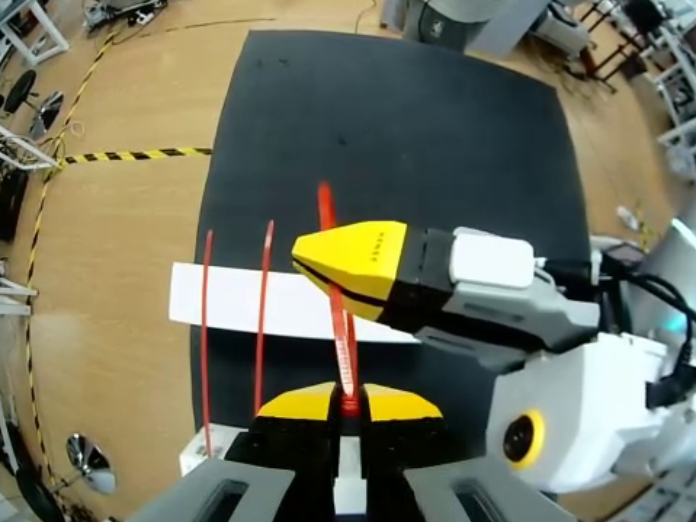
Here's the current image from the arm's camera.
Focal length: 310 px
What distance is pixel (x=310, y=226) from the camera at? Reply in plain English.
In this image, the depth of pixel (x=310, y=226) is roughly 420 millimeters.
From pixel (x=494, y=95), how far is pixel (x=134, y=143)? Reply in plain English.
The estimated distance from pixel (x=134, y=143) to pixel (x=494, y=95) is 1520 millimeters.
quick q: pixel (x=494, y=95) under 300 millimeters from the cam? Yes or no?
No
